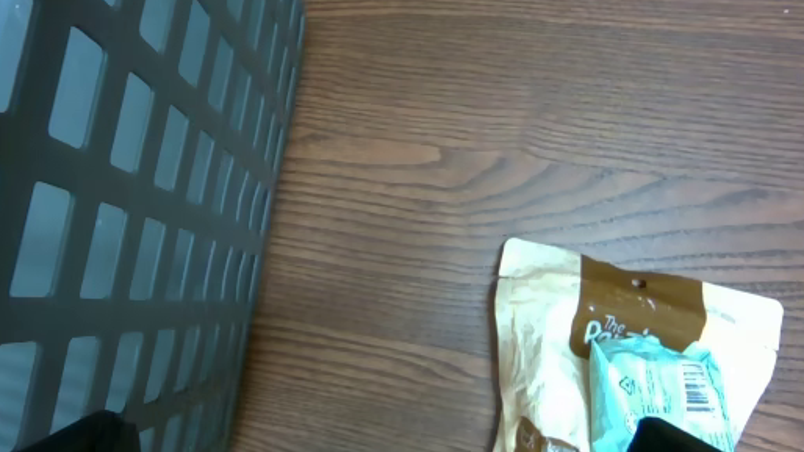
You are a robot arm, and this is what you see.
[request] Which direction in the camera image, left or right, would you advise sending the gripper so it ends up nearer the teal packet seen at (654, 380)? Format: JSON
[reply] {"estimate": "right"}
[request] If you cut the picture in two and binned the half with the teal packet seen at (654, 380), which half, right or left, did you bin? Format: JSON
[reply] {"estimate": "right"}
